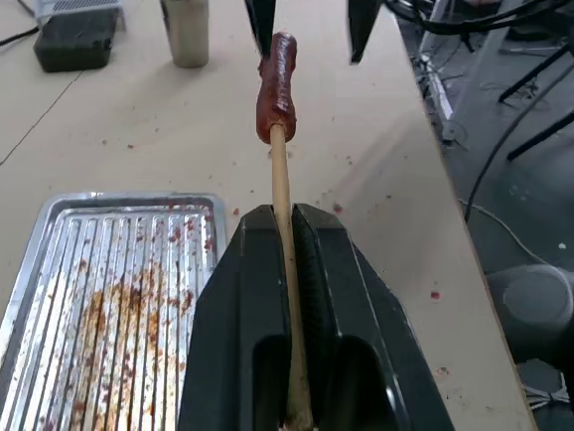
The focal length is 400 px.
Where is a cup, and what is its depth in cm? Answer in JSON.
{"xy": [184, 14], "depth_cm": 44.0}
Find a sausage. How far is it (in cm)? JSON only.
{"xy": [274, 105], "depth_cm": 13.2}
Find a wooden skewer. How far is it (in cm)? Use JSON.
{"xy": [299, 401], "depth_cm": 6.5}
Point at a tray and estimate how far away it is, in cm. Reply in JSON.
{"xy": [89, 354], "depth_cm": 23.2}
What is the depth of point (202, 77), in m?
0.465
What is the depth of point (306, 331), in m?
0.069
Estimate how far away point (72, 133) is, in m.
0.391
